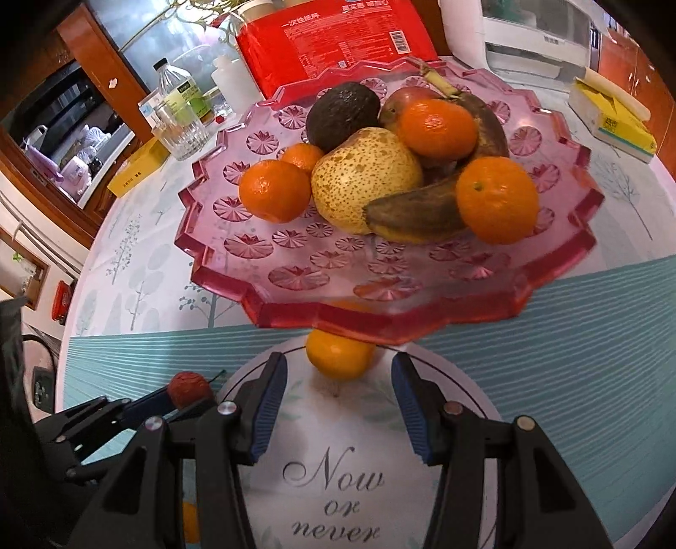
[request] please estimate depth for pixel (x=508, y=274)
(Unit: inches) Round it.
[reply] 3 in
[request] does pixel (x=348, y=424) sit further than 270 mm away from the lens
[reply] no
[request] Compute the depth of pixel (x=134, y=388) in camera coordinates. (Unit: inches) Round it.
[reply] 7 in
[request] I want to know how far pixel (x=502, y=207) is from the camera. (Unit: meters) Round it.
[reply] 0.08 m
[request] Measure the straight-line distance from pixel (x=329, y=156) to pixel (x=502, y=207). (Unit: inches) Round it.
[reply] 4 in
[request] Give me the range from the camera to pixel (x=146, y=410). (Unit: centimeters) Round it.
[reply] 12 cm
